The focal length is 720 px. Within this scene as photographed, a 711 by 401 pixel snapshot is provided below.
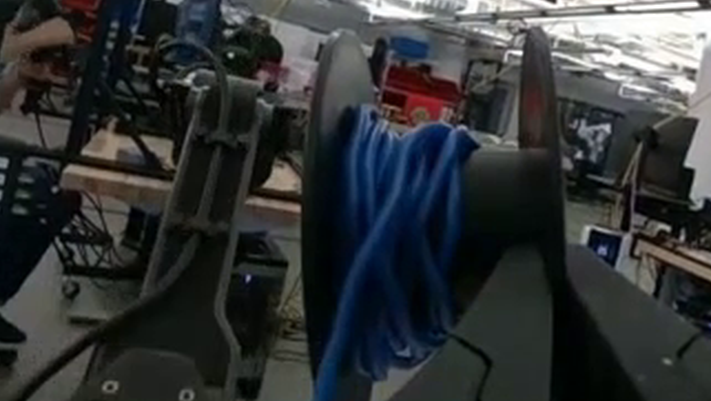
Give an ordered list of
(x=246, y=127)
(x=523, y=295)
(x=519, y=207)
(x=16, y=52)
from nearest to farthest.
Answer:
(x=523, y=295), (x=519, y=207), (x=246, y=127), (x=16, y=52)

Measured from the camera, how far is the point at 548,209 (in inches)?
4.25

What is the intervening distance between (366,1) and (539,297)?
5.547 meters

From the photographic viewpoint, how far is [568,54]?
207.42 inches

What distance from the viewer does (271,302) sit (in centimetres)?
275.5

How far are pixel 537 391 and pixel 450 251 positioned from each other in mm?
54

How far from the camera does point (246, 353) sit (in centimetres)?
274.0

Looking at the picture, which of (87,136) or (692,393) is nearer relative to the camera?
(692,393)

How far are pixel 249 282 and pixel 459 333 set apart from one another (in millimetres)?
2577

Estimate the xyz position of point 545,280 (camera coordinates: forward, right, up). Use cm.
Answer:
(8.5, 2.3, -1.0)

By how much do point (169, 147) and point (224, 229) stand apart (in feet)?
6.827

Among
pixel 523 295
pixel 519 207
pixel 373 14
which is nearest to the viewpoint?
pixel 523 295

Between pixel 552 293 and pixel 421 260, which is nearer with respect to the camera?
pixel 552 293

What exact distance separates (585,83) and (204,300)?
204.77 inches

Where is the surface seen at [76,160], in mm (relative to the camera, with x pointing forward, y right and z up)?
(2108, -754, 115)

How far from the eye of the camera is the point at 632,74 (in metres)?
5.057

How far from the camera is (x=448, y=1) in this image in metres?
5.390

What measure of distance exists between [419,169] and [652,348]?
60 millimetres

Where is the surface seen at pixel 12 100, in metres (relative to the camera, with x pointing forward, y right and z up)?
(2.184, -0.957, 0.288)

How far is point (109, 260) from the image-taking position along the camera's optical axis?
3326 mm

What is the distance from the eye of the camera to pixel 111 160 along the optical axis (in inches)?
84.40

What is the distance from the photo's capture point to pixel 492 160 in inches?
4.60

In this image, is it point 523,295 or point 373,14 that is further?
point 373,14
